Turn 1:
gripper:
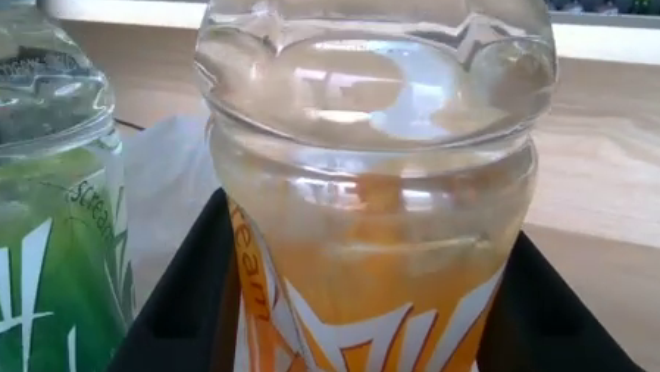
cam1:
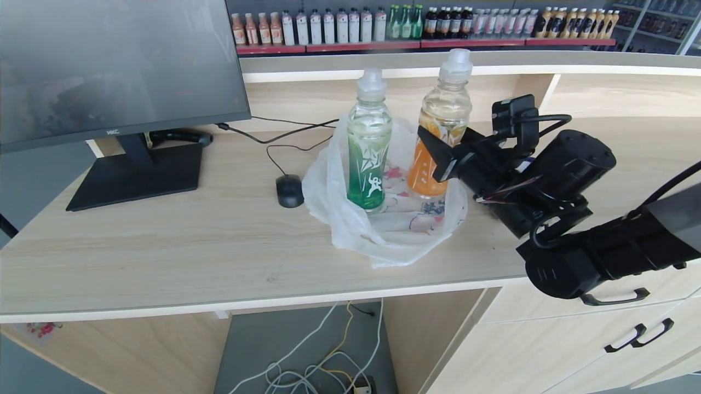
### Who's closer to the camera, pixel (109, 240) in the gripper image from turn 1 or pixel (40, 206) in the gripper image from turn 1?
pixel (40, 206) in the gripper image from turn 1

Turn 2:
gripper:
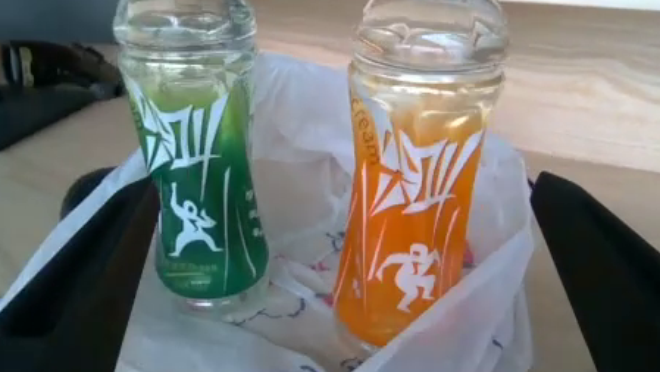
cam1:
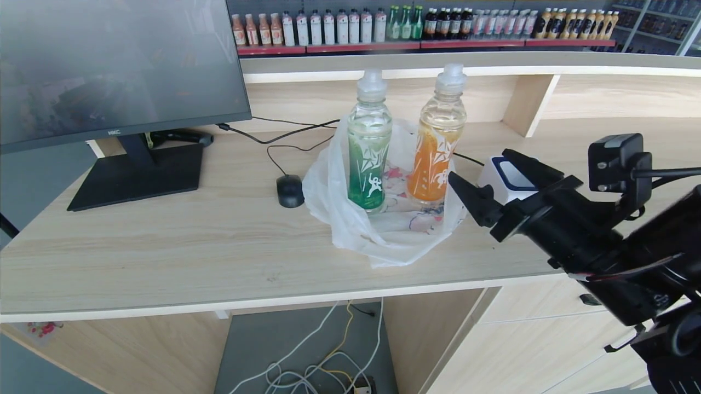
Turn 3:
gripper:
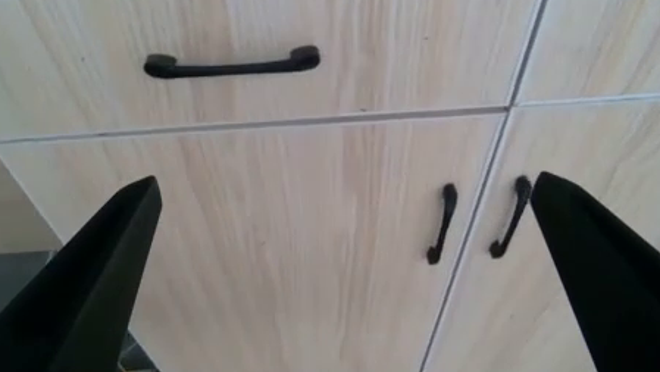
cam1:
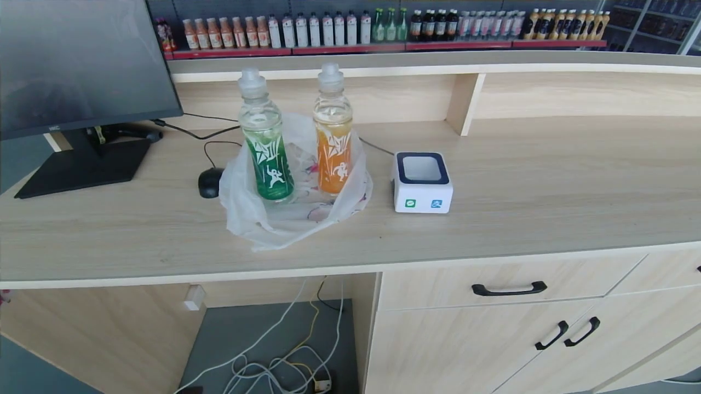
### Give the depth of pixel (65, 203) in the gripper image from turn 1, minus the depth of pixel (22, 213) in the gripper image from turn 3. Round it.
-119 cm

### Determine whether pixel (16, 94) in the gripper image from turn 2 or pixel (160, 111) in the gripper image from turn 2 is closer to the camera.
pixel (160, 111) in the gripper image from turn 2

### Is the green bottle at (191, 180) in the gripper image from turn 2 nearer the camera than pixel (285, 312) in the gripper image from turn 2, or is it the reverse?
the green bottle at (191, 180) in the gripper image from turn 2

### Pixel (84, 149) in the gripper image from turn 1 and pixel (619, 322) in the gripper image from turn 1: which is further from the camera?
pixel (619, 322) in the gripper image from turn 1

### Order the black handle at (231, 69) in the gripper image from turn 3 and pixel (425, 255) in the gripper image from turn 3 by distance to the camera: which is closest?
the black handle at (231, 69) in the gripper image from turn 3

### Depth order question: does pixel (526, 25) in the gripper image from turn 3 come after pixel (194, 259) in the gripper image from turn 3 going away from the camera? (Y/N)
N

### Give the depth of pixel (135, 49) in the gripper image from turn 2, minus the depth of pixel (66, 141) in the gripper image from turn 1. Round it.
8 cm

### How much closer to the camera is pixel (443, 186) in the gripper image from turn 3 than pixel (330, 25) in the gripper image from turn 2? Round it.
9 cm

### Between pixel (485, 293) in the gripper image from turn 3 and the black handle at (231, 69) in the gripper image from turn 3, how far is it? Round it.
~48 cm

